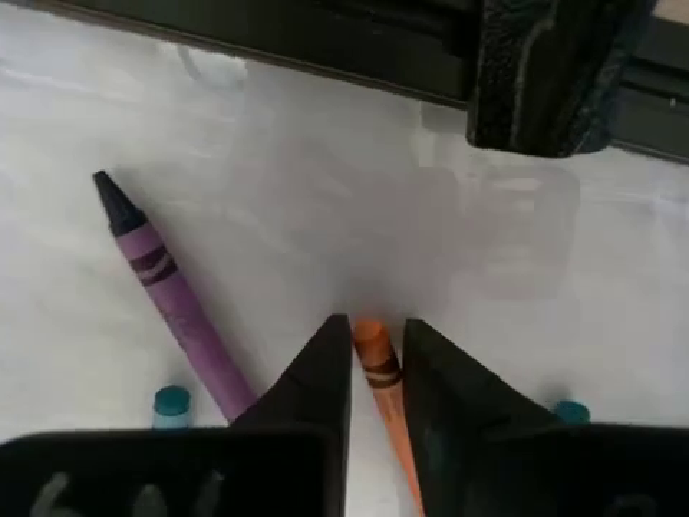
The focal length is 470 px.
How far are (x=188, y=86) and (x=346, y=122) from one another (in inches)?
1.20

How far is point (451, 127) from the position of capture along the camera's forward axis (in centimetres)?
9.5

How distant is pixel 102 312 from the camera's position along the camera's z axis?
3.77 inches

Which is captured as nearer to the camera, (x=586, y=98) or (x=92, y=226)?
(x=586, y=98)

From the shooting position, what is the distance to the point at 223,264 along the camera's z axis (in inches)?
3.89

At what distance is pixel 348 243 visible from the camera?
101mm

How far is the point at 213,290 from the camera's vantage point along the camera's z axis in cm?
10.0

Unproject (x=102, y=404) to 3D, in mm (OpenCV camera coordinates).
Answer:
(-54, 33, 102)

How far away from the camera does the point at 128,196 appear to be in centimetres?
9.1

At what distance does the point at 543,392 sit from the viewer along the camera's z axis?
0.393ft

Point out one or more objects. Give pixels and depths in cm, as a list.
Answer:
- purple crayon [168, 293]: 8.8 cm
- orange crayon [373, 365]: 10.5 cm

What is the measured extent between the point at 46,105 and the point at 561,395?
133 mm

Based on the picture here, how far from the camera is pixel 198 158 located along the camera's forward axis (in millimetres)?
91

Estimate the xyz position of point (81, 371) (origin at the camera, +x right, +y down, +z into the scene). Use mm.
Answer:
(-57, 24, 98)

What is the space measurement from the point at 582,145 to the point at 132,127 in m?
0.077

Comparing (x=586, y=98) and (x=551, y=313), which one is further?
(x=551, y=313)

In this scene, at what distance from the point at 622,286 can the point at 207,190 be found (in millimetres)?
97

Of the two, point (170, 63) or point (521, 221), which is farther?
point (521, 221)
